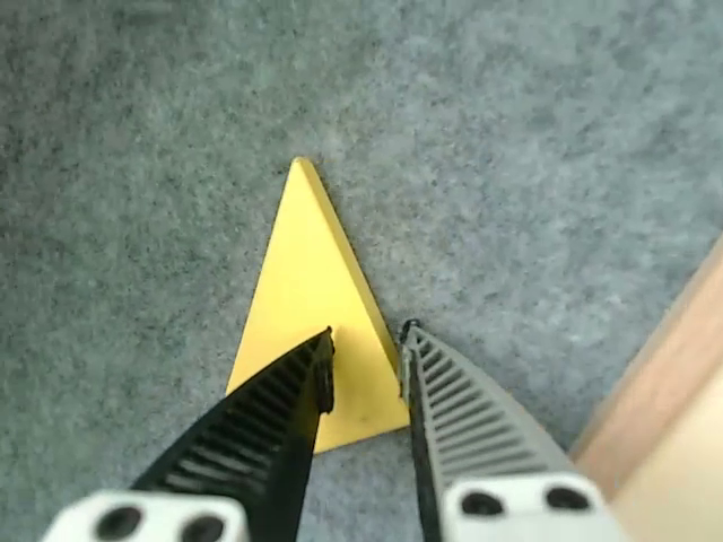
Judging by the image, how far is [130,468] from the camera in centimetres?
13.4

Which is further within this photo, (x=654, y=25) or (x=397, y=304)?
(x=397, y=304)

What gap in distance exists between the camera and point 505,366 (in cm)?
9.9

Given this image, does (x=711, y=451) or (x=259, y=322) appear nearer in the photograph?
(x=711, y=451)

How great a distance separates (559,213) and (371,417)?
0.056 meters

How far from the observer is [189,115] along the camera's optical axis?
110 millimetres

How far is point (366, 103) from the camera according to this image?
9.8 cm

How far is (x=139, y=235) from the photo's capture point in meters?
0.120

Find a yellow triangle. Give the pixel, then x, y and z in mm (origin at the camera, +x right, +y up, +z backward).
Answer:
[306, 283], at (-11, -3, -107)

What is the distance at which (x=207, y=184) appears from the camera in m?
0.112

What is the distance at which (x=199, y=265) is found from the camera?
0.383 feet

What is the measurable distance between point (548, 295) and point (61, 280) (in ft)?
0.381

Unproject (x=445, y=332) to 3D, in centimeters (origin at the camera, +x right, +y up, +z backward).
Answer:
(1.7, -1.2, -10.2)

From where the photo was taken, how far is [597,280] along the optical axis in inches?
3.60

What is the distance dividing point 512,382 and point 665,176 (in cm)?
4.5

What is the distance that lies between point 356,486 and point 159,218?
75 millimetres

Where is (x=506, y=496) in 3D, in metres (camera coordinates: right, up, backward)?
(0.021, -0.032, -0.073)
